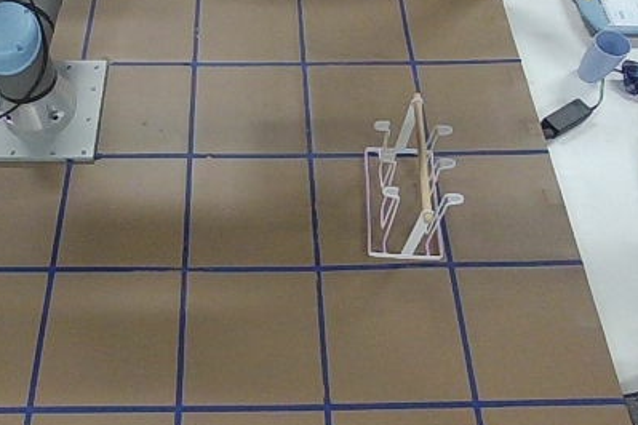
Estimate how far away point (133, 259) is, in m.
1.07
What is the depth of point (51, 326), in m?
1.01
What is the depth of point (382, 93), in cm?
125.5
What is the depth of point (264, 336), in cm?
100.2
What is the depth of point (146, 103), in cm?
125.0
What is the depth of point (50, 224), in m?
1.11
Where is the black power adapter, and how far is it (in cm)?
(578, 111), 129.9 cm
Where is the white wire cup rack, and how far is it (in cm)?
(405, 206), 111.8 cm
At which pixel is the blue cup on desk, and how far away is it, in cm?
(610, 48), 131.2 cm
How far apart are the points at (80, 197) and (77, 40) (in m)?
0.41
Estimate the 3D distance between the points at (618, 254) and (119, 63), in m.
1.09
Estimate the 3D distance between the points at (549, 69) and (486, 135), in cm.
33.0
